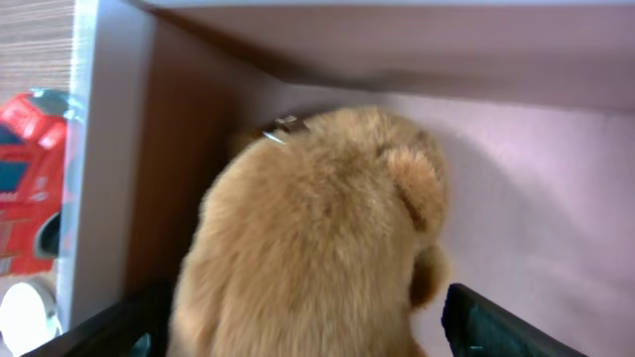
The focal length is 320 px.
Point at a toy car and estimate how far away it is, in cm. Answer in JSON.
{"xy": [38, 113], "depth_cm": 15.7}
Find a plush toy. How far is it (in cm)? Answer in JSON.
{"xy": [316, 262], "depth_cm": 7.2}
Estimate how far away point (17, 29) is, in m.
0.228
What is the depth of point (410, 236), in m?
0.082
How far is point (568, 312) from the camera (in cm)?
11.1
